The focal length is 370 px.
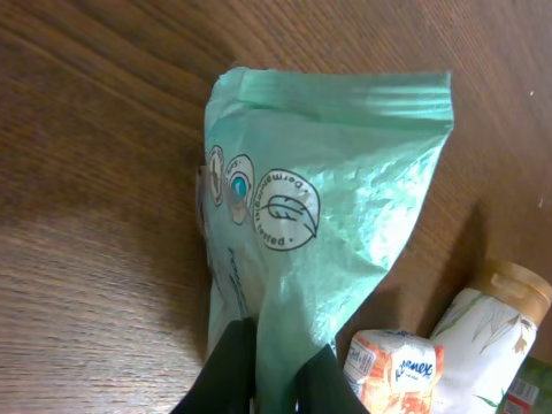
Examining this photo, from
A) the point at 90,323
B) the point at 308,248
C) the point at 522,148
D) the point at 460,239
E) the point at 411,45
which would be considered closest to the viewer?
the point at 308,248

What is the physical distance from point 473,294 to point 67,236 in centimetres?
24.4

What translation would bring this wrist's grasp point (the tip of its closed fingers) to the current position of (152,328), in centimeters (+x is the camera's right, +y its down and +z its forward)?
(-3.8, 0.5, 2.6)

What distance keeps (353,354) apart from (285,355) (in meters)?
0.129

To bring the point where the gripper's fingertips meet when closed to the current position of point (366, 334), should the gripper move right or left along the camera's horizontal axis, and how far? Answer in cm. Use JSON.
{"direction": "right", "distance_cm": 4.9}

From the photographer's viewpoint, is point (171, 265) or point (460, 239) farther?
point (460, 239)

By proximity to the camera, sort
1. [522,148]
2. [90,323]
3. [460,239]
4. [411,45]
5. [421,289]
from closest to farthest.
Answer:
1. [90,323]
2. [411,45]
3. [421,289]
4. [460,239]
5. [522,148]

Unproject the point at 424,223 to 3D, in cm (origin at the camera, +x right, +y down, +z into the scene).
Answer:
(8.7, 1.0, 22.1)

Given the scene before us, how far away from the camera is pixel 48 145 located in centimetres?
9.2

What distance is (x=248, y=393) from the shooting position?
70 mm

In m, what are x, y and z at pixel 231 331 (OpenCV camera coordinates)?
(-0.010, 0.028, 0.085)

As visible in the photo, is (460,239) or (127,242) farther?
(460,239)

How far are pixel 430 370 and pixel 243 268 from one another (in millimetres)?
159

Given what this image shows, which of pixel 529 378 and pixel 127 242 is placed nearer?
pixel 127 242

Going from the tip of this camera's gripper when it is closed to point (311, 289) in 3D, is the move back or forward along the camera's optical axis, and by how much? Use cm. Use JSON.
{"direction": "back", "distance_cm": 2.2}

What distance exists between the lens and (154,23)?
0.103m

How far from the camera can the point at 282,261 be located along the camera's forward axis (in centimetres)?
7.4

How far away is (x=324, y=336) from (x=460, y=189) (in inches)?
7.96

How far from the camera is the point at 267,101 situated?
0.091 m

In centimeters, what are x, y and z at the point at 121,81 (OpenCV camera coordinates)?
(-4.2, -3.4, 10.0)

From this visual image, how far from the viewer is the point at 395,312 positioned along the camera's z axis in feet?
0.718

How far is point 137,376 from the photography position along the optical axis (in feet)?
0.396

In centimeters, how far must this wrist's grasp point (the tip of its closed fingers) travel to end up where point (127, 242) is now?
5.0

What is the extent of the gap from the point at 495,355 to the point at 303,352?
21.1 cm

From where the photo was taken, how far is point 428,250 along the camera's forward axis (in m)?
0.230

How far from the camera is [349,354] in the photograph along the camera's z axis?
19.1 centimetres
